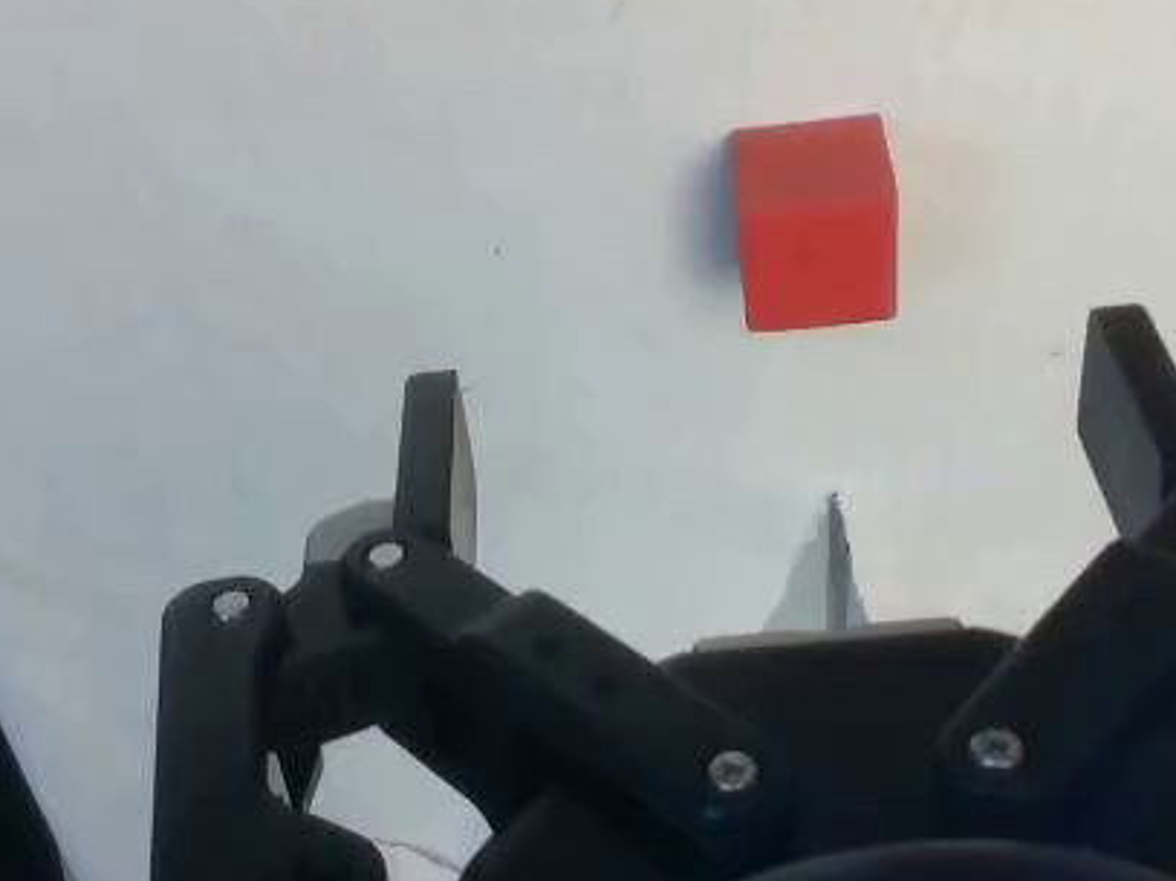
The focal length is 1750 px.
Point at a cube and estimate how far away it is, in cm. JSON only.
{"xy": [816, 220], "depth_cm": 54.8}
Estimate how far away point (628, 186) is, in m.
0.60
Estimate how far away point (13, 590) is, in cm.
74.4
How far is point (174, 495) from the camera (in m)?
0.70
